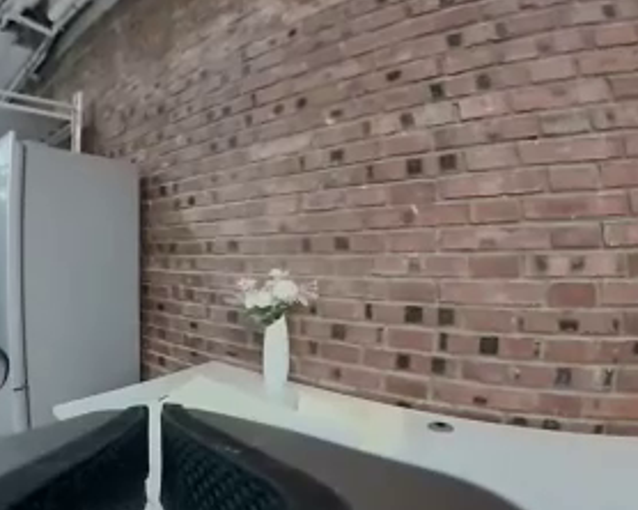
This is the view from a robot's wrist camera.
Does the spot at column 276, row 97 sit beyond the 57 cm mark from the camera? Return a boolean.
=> True
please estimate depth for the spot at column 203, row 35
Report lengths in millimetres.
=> 1130 mm.
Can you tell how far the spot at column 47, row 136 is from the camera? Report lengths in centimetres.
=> 143.9 cm.
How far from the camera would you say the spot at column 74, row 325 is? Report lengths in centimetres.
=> 93.6 cm.
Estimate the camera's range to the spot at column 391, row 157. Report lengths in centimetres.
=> 91.0 cm.
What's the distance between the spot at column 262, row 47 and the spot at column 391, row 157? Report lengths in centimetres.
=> 55.6 cm.
